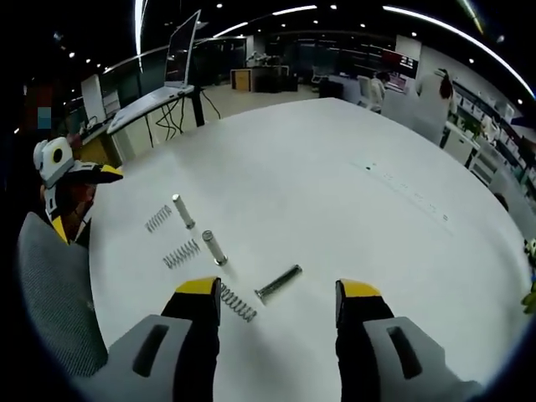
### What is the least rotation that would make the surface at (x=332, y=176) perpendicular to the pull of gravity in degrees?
0°

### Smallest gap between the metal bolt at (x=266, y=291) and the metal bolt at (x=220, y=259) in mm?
50mm

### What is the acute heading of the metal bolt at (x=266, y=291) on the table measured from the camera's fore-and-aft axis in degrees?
53°

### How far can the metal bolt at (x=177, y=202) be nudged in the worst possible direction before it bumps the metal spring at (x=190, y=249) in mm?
23mm

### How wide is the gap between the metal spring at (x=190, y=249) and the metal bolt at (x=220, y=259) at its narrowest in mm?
33mm

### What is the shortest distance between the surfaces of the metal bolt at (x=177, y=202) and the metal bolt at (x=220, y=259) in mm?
69mm

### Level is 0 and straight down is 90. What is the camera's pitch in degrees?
46°

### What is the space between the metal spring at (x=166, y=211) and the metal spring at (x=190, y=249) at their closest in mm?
60mm

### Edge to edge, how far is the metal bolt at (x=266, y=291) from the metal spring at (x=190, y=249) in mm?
94mm

